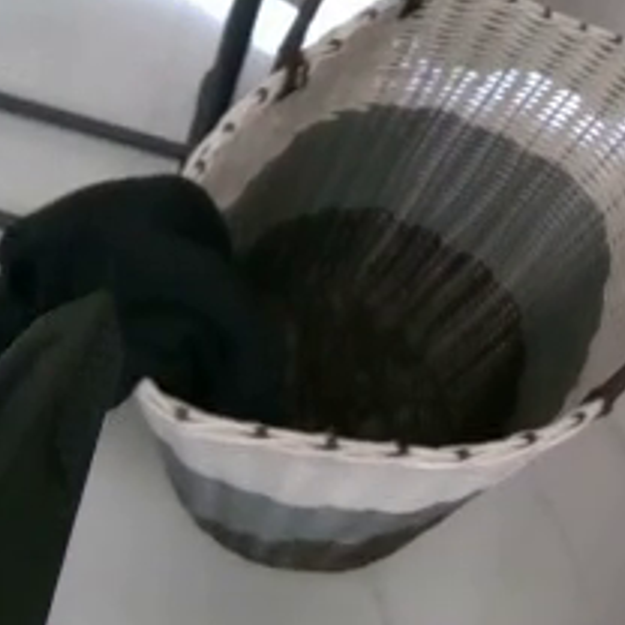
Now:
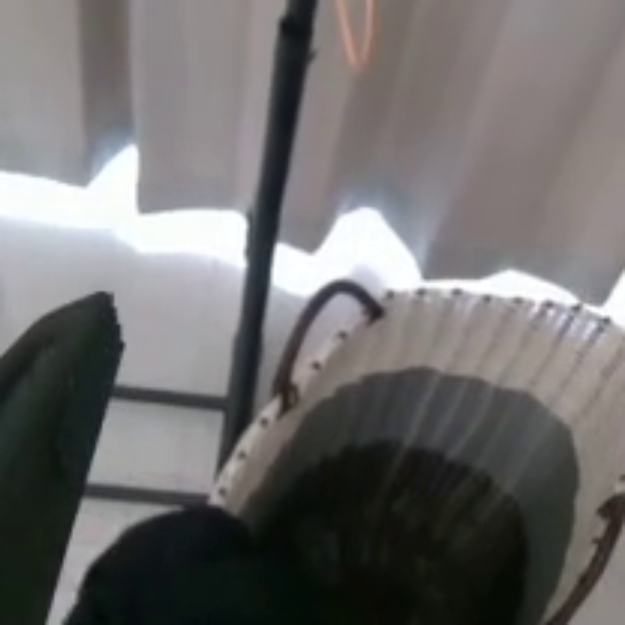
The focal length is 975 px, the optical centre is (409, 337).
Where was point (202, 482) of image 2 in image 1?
hidden
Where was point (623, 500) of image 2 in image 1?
out of view
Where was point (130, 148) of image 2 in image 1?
out of view
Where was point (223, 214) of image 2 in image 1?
out of view
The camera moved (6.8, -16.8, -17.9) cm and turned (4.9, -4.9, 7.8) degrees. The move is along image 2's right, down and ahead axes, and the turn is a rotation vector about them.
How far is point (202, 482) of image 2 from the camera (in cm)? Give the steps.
Match in image 1: hidden, so can't triangulate
Depth by eye ≈ 124.6 cm
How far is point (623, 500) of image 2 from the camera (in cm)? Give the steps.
Match in image 1: out of view, so can't triangulate
Depth by eye ≈ 81.8 cm
